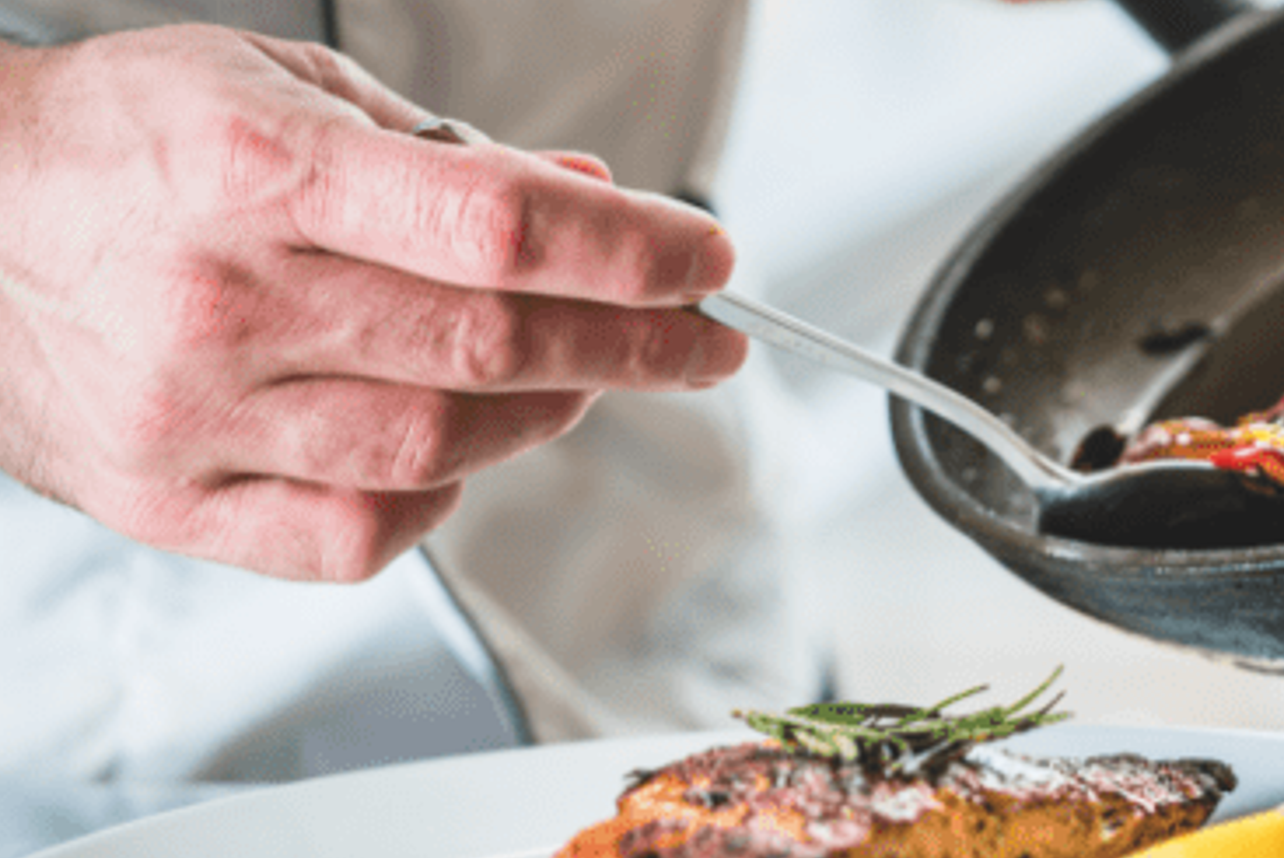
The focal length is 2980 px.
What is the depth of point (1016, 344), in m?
0.65
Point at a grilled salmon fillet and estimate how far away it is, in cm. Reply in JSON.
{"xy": [855, 842], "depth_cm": 48.1}
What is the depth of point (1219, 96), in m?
0.69
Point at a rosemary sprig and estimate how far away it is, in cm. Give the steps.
Pixel: (904, 726)
Edge pixels: (746, 726), (1065, 712)
Size in the image = √((1065 − 746)² + (726 − 712)²) = 319 px
Real size ≈ 5.7 cm
Depth = focal length × real size ÷ size in the image = 2980 × 5.7 ÷ 319 = 53.2 cm
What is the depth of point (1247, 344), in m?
0.65
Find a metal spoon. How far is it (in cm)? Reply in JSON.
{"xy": [1054, 488], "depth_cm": 56.5}
